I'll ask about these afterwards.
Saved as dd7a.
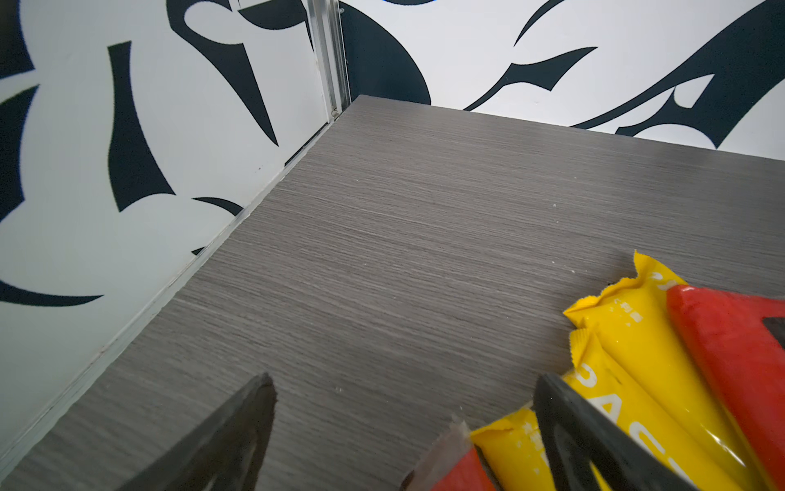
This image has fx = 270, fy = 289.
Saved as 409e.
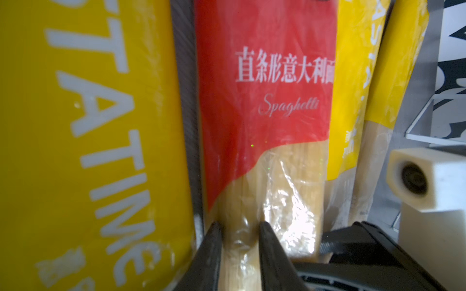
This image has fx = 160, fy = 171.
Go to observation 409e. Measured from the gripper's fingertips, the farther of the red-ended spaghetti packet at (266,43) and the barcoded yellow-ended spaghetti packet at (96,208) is the red-ended spaghetti packet.
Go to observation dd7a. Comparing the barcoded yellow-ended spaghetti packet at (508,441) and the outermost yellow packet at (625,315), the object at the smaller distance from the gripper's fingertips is the barcoded yellow-ended spaghetti packet.
